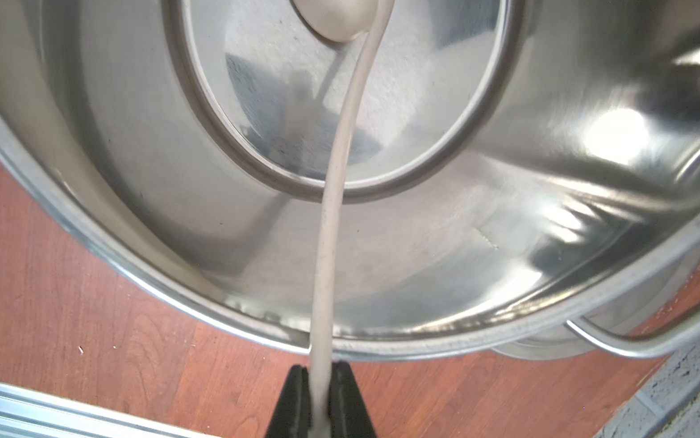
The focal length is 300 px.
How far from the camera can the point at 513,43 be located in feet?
0.744

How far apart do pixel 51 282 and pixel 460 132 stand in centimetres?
38.8

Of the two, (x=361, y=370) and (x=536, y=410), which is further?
(x=536, y=410)

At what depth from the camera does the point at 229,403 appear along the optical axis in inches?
13.36

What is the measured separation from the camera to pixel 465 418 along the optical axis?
0.394 m

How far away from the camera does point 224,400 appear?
0.337 meters

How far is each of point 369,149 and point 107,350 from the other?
0.327m

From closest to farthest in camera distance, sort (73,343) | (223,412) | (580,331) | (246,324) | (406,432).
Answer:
(246,324) < (580,331) < (73,343) < (223,412) < (406,432)

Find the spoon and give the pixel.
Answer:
(338,166)

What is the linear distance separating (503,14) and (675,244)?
18.6 cm

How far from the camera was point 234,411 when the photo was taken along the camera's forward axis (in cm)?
34.5

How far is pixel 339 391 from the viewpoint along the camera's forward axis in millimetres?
80

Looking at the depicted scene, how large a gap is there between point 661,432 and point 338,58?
1.881 feet

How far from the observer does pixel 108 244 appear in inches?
3.12

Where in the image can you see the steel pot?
(128, 208)

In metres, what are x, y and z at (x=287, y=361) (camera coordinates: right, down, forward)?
(-0.070, 0.145, 0.326)

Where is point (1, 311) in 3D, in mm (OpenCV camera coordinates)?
(-339, 84, 264)

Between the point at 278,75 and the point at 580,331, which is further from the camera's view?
the point at 278,75

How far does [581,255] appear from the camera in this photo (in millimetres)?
130
